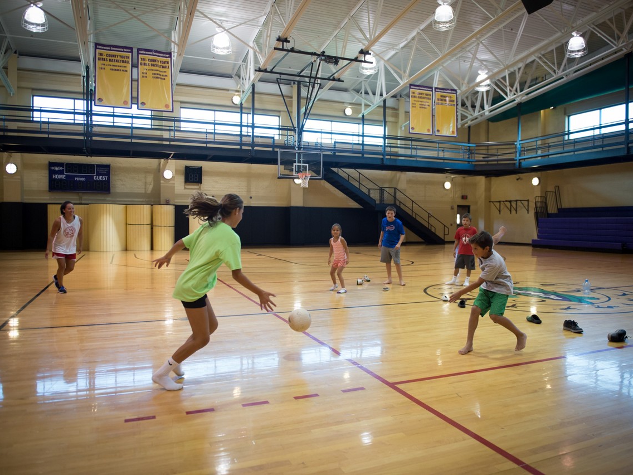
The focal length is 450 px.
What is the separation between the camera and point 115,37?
18184mm

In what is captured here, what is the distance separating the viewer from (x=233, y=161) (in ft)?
66.6

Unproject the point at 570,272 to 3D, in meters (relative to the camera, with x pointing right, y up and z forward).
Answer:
(6.82, -0.93, 11.79)

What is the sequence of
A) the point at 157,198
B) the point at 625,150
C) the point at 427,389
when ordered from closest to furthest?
the point at 427,389
the point at 625,150
the point at 157,198

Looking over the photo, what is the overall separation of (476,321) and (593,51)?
64.4ft

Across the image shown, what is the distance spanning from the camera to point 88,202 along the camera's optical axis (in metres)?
20.6

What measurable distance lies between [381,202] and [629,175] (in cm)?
1150

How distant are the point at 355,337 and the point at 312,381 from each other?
4.96ft

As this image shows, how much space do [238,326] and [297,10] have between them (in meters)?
9.84

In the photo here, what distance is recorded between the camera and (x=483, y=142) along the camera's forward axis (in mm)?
25461

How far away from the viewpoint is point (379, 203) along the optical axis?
2402cm

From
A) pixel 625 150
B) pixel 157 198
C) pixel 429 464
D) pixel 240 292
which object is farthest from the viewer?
pixel 157 198

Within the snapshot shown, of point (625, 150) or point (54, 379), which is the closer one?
point (54, 379)

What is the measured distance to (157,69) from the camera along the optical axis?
13.7 meters

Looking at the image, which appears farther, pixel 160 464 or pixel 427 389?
pixel 427 389

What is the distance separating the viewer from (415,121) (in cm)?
1673

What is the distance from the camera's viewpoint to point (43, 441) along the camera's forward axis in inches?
110

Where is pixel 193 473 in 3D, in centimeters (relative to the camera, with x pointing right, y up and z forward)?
(-67, -127, 244)

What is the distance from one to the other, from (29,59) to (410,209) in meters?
19.5

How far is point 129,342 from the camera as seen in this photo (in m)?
5.10

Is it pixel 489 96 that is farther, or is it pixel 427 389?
pixel 489 96

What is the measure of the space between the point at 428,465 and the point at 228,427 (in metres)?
1.32

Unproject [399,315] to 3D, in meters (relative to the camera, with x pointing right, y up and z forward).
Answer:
(1.23, -1.15, 6.58)
